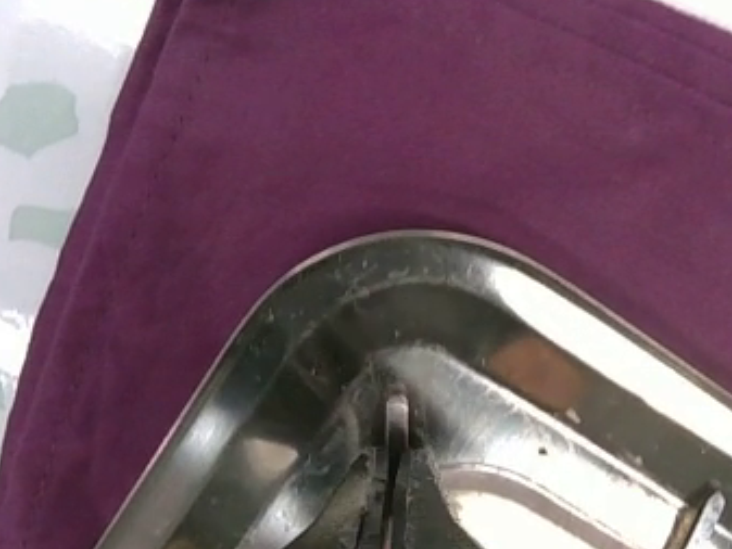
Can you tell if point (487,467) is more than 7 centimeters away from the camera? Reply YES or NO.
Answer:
YES
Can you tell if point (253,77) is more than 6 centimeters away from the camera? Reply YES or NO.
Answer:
YES
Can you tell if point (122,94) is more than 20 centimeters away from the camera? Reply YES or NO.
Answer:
NO
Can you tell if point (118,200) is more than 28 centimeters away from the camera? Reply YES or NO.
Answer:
NO
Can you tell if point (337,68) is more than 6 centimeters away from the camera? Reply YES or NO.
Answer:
YES
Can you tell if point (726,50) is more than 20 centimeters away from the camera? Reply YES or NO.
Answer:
NO
